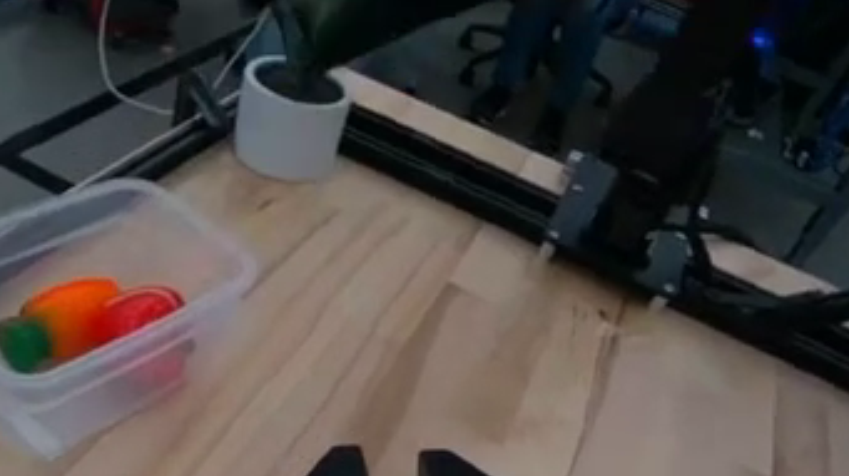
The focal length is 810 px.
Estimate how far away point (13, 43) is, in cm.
269.6
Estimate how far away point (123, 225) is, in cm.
53.3
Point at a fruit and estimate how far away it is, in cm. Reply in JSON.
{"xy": [63, 307], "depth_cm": 48.0}
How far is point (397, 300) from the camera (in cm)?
63.4
